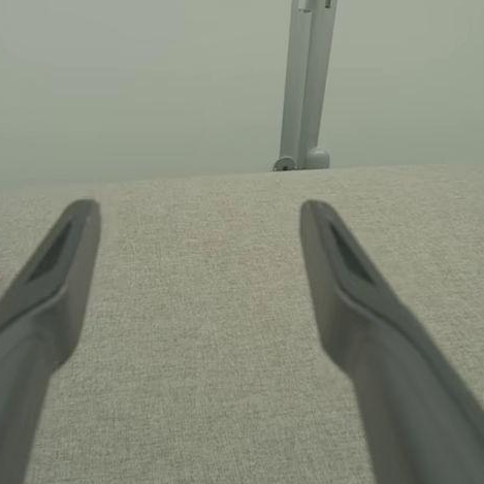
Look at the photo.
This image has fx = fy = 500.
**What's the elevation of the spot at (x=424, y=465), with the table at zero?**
It's 17.3 cm up.

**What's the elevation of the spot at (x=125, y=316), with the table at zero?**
It's 0.0 cm up.

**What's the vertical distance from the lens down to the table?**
The camera is at 23.0 cm.

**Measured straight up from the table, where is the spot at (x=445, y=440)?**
Its height is 17.4 cm.

